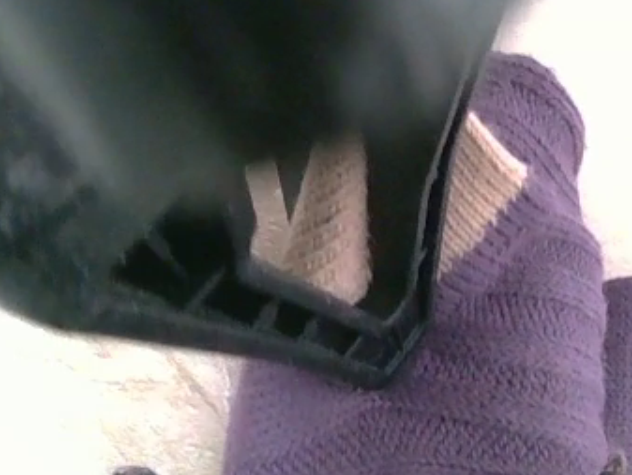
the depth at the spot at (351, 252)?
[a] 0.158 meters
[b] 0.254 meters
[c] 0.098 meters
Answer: c
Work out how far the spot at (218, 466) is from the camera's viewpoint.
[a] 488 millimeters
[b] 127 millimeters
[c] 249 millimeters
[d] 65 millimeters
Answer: b
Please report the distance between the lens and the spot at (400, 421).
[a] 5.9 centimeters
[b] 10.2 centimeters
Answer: b
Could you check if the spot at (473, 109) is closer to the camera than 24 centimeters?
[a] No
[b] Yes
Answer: b
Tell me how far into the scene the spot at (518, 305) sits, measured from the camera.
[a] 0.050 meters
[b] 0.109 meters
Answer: b
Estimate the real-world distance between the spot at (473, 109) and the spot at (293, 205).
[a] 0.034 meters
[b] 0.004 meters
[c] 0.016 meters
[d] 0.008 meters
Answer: a
